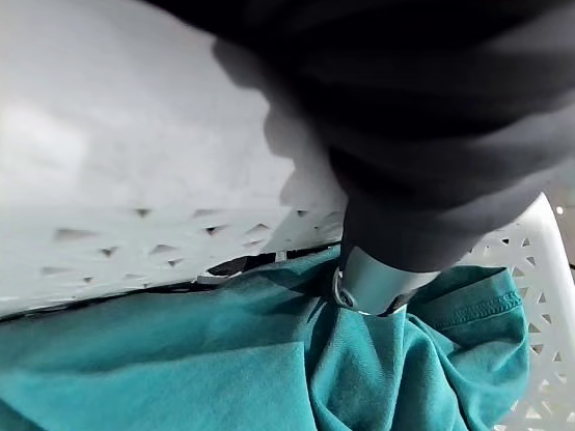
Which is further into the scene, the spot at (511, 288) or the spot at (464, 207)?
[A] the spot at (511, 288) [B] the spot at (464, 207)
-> [A] the spot at (511, 288)
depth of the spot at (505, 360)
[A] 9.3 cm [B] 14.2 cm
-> [B] 14.2 cm
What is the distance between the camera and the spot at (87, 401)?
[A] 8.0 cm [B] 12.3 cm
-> [A] 8.0 cm
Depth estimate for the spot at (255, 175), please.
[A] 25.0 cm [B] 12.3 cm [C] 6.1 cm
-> [C] 6.1 cm
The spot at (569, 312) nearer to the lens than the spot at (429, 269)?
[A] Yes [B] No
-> [B] No
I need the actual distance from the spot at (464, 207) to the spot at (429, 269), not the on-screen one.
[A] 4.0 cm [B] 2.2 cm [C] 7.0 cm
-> [B] 2.2 cm
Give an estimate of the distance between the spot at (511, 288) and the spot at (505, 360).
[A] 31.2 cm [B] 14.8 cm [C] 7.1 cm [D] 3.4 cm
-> [D] 3.4 cm
